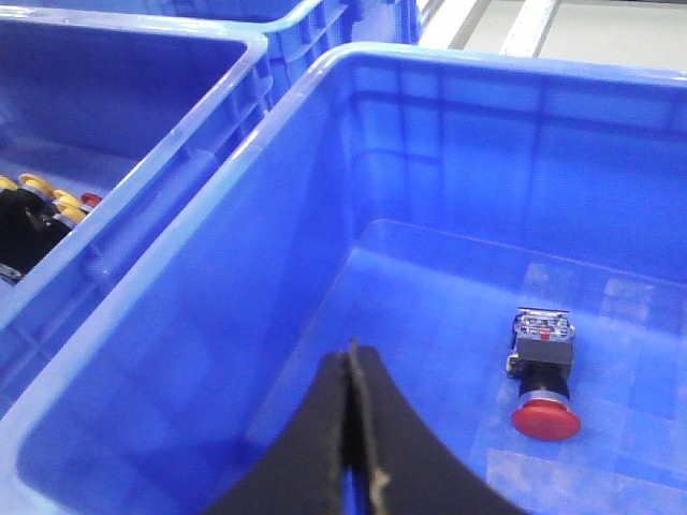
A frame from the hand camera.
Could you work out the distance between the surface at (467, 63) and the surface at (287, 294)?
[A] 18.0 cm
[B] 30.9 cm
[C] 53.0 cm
A

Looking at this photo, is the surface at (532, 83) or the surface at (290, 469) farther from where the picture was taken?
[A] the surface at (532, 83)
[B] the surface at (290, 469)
A

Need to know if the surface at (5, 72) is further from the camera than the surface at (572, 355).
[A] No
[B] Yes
B

